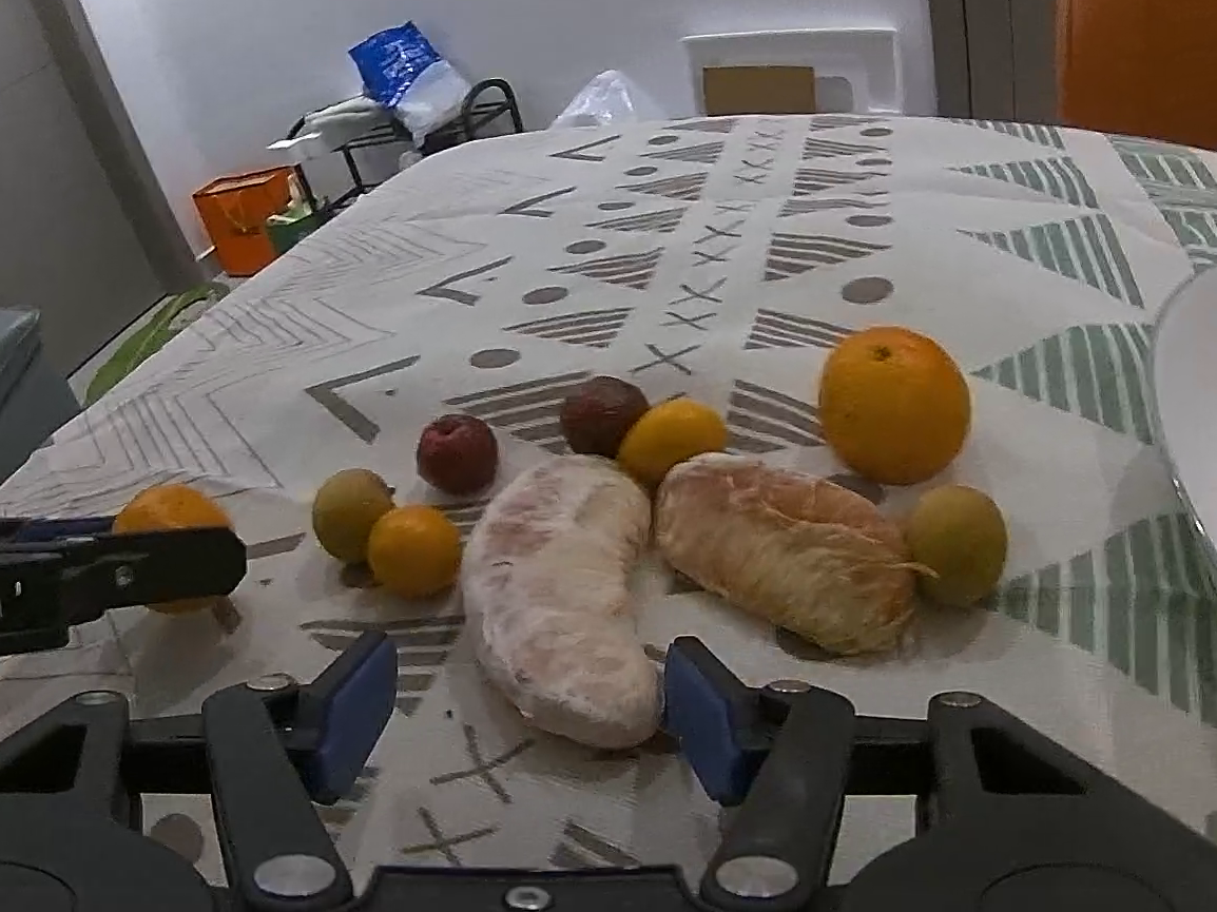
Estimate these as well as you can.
- If this photo were rotated 90 degrees counterclockwise, would the small tangerine seen at 413,551 be below or above the small green fruit seen at 957,543?
A. below
B. above
- A
- Which side of the frame should the arm head for if it wants to touch the big orange seen at 893,404: left or right?
A. left
B. right
- B
- In a depth map coloured red for near and blue for far, would the small green fruit seen at 957,543 be bluer than the red fruit seen at 456,453?
A. yes
B. no
- B
- Going straight to the small tangerine seen at 413,551 from the big orange seen at 893,404, does the wrist move toward the image's right or left side?
A. right
B. left
- B
- Which way do you tap the small green fruit seen at 957,543, left or right in this view, to close the gap between it and the dark fruit seen at 601,416?
A. right
B. left
- B
